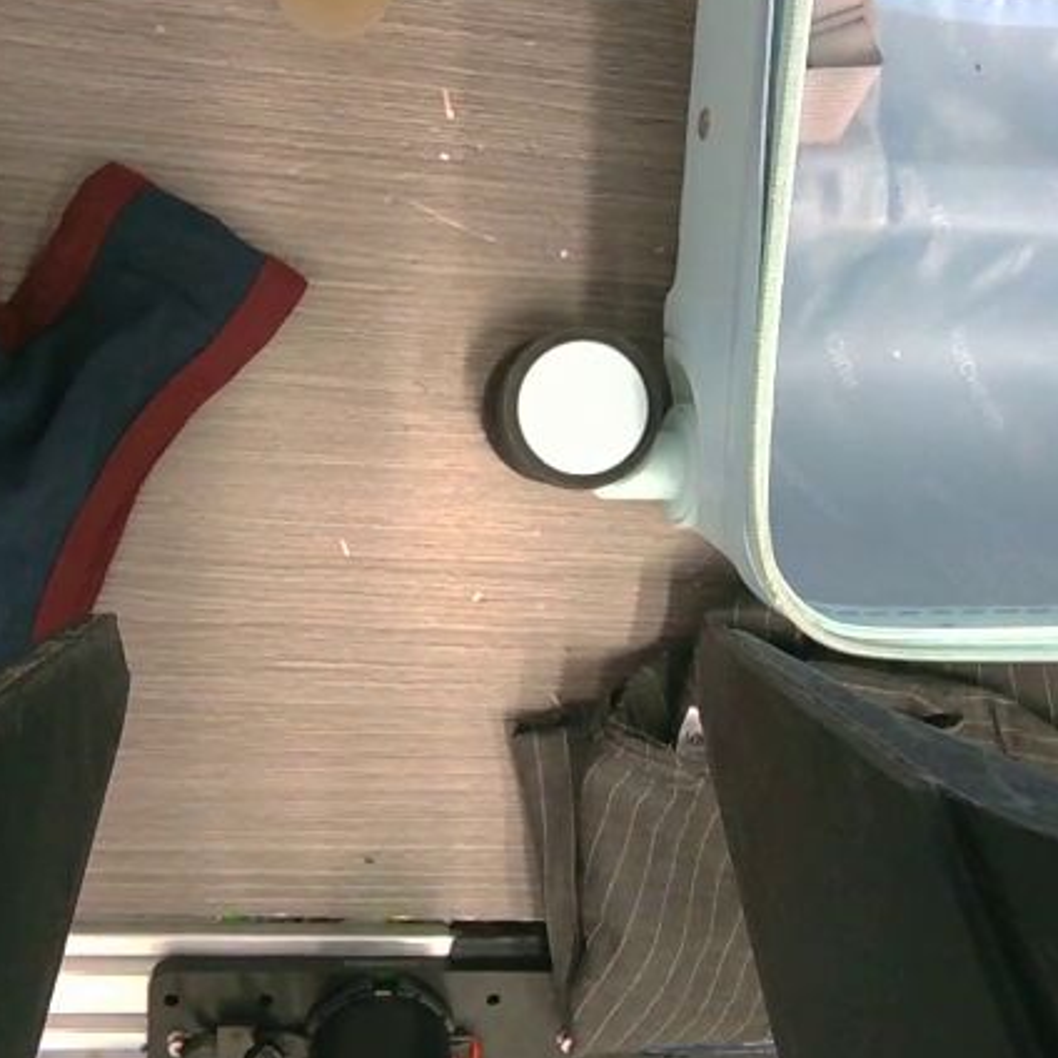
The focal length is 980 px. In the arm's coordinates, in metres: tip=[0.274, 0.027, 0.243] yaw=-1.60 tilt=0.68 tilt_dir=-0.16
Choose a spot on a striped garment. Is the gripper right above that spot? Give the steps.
Striped garment: pixel (674, 874)
Where the gripper would land: (351, 445)
Error right in the picture ~ 0.124 m
Error up in the picture ~ -0.161 m
Picture right, in the arm's axes = (cos(yaw), sin(yaw)) = (cos(-1.60), sin(-1.60)) = (-0.029, -1.000)
Picture up, in the arm's axes = (-sin(yaw), cos(yaw)) = (1.000, -0.029)
Move = error right * picture right + error up * picture up = 0.124 * (-0.029, -1.000) + (-0.161) * (1.000, -0.029) = (-0.165, -0.119) m
Target = tip + move = (0.274, 0.027) + (-0.165, -0.119) = (0.109, -0.092) m
Distance to move = sqrt((-0.165)**2 + (-0.119)**2) = 0.203 m
Lined up (within 0.02 m)? 0.203 >= 0.02, so no
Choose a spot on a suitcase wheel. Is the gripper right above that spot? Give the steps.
Suitcase wheel: pixel (580, 407)
Where the gripper would land: (351, 445)
Error right in the picture ~ 0.073 m
Error up in the picture ~ 0.020 m
Picture right, in the arm's axes = (cos(yaw), sin(yaw)) = (cos(-1.60), sin(-1.60)) = (-0.029, -1.000)
Picture up, in the arm's axes = (-sin(yaw), cos(yaw)) = (1.000, -0.029)
Move = error right * picture right + error up * picture up = 0.073 * (-0.029, -1.000) + 0.020 * (1.000, -0.029) = (0.018, -0.074) m
Target = tip + move = (0.274, 0.027) + (0.018, -0.074) = (0.292, -0.047) m
Distance to move = sqrt(0.018**2 + (-0.074)**2) = 0.076 m
Lined up (within 0.02 m)? 0.076 >= 0.02, so no
